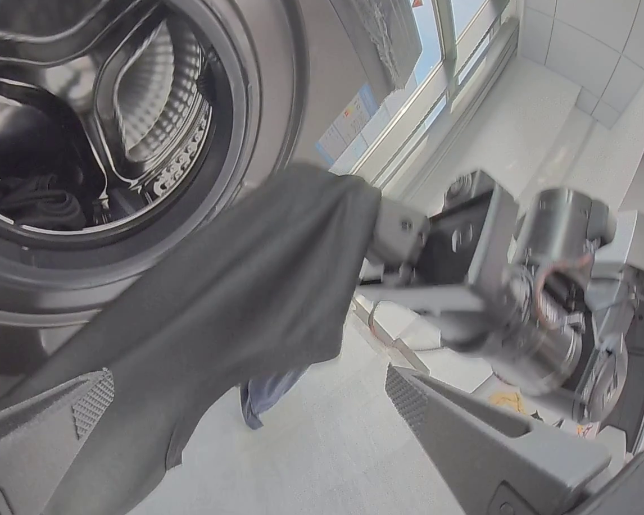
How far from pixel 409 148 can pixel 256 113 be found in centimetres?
210.6

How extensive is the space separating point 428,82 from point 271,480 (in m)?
2.370

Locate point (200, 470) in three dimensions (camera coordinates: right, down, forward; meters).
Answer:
(-0.213, 0.437, 0.479)

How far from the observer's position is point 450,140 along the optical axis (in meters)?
2.215

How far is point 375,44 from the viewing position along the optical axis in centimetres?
29.9

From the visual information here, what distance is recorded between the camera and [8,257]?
177 mm

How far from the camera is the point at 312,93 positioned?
0.964ft

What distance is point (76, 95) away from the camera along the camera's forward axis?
30.2 centimetres

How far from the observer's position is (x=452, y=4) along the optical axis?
1488 mm

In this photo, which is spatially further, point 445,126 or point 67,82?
point 445,126

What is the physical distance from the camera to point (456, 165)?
2303mm

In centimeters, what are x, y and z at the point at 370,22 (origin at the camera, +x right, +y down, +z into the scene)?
(6.8, -25.4, 26.7)

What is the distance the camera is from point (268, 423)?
768 millimetres

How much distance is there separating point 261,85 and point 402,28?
0.702ft

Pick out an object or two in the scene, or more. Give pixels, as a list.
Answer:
- cloth (232, 291)

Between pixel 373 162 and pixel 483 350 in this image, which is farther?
pixel 373 162

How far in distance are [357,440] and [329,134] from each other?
1087 millimetres

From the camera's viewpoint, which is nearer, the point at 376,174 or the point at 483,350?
the point at 483,350
